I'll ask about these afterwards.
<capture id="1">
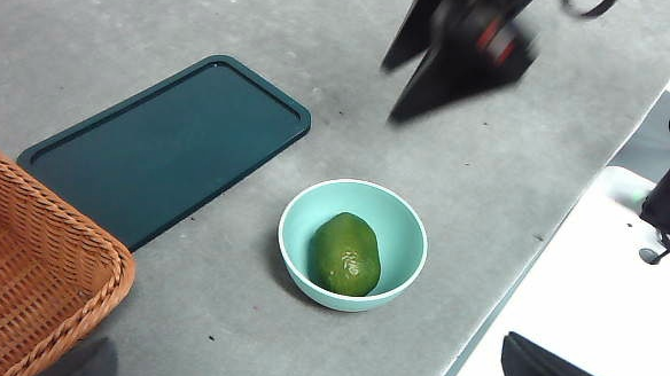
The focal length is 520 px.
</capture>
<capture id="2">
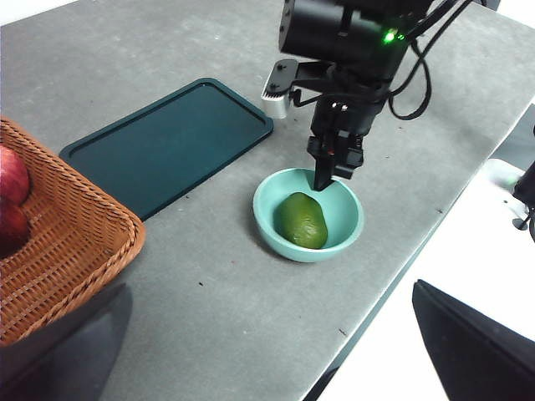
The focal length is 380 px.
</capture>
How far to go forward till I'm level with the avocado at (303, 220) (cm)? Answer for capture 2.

28.3 cm in the pointing direction.

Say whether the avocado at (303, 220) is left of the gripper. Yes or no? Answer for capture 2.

no

